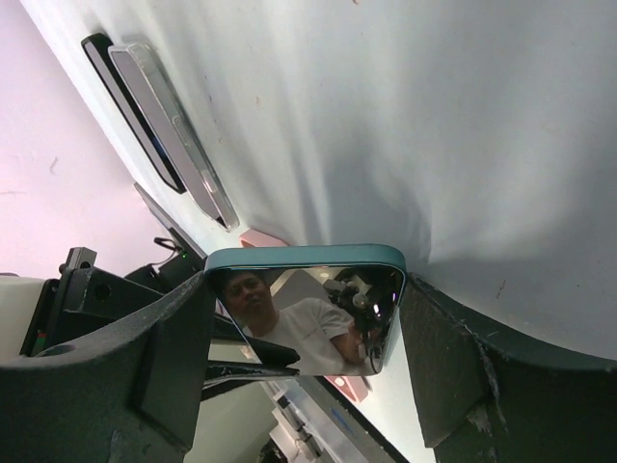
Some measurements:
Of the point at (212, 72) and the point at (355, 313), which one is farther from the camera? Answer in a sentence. The point at (212, 72), it's more distant.
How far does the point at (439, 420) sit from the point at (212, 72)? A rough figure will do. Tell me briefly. Around 175 millimeters.
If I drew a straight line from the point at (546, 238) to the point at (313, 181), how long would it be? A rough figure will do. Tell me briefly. Roughly 98 millimeters.
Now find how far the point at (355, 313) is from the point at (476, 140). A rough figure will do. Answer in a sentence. It comes to 89 millimeters.
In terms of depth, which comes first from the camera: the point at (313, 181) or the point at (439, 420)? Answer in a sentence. The closer one is the point at (439, 420).
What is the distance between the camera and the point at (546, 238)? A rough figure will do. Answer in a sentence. The camera is 88 millimeters from the point at (546, 238).
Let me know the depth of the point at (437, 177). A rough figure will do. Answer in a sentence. It's roughly 105 millimeters from the lens.
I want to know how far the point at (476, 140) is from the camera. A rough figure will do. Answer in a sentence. Its depth is about 88 millimeters.
